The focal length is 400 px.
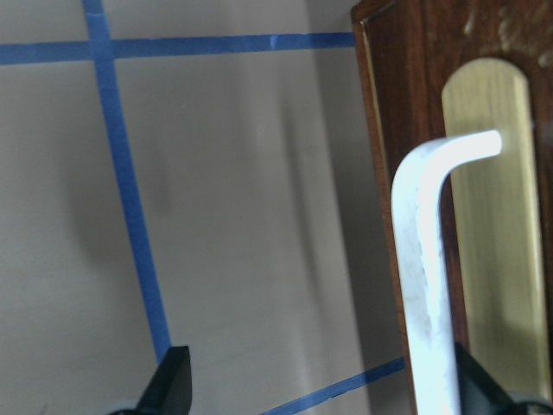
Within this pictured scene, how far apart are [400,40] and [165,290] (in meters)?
0.198

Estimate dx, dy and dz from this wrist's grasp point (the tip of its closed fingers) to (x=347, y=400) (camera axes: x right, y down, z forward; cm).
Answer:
(3.7, 8.1, 13.0)

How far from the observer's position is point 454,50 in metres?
0.193

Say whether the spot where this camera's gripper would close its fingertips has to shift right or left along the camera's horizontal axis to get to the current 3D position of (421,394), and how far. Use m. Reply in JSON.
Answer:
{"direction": "right", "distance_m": 0.036}

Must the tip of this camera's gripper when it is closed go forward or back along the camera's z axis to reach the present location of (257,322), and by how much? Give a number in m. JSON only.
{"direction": "forward", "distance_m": 0.099}

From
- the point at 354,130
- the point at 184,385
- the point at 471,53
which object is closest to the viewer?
the point at 184,385

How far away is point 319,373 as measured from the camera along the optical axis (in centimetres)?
27.9

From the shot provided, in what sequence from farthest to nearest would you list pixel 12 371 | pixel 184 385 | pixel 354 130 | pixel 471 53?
pixel 354 130
pixel 12 371
pixel 471 53
pixel 184 385

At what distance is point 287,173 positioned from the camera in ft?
0.853

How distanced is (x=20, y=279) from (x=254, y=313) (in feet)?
0.434

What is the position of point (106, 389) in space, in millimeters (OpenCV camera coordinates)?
(-98, 102, 227)

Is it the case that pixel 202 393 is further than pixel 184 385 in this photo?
Yes

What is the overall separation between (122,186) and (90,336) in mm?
85

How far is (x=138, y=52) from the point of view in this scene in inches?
8.72

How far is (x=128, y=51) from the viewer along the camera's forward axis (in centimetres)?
21.9

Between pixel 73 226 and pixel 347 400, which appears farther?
pixel 347 400

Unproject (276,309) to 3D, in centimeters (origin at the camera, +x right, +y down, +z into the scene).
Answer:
(-0.2, 6.6, 26.3)

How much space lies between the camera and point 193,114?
0.771 ft

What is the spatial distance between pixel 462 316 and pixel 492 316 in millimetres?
16

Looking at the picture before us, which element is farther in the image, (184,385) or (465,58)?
(465,58)

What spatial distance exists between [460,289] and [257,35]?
0.184 metres

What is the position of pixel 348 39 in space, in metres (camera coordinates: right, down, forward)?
(0.047, -0.115, 0.270)

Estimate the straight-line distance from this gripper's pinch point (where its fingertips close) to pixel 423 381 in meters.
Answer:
0.045

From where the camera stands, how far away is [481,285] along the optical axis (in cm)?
16.5

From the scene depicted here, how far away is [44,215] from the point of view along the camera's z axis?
209 mm

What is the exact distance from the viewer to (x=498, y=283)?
0.520 feet

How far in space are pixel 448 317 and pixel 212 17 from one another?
20.4 cm
